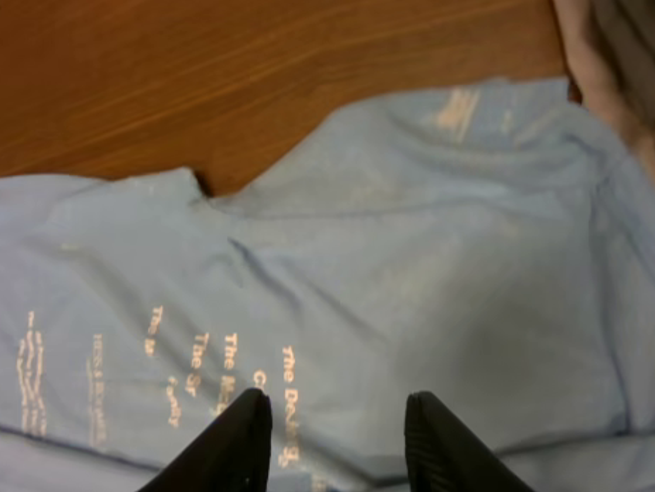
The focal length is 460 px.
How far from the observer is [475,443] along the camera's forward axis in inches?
2.69

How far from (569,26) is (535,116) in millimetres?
43

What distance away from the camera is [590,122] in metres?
0.198

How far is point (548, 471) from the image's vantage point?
0.222 m

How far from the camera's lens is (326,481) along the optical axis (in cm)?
26.0

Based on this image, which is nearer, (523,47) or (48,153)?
(523,47)

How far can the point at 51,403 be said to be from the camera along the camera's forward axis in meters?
0.328

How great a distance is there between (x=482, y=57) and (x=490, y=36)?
0.012 metres

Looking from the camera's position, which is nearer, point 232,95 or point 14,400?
point 232,95

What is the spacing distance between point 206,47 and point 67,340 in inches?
8.80

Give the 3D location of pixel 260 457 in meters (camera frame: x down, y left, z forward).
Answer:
(0.041, 0.013, 0.089)

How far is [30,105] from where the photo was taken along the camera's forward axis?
345mm

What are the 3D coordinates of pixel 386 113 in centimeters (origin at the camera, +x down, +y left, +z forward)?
(-7.4, -3.3, 25.5)

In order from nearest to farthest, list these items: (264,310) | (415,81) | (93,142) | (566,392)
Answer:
(566,392) < (415,81) < (264,310) < (93,142)

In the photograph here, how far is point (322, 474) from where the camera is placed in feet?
0.856

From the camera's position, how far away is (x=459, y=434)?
0.234 feet

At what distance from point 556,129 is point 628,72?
0.050m

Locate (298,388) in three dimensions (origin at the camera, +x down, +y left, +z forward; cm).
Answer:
(8.3, 1.7, 26.7)

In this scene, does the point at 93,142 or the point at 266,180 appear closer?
the point at 266,180

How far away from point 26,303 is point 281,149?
228 millimetres

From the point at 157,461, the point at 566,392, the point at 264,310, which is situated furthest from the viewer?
the point at 157,461

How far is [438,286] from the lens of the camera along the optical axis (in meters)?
0.243

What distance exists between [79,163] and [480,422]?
31.0 centimetres
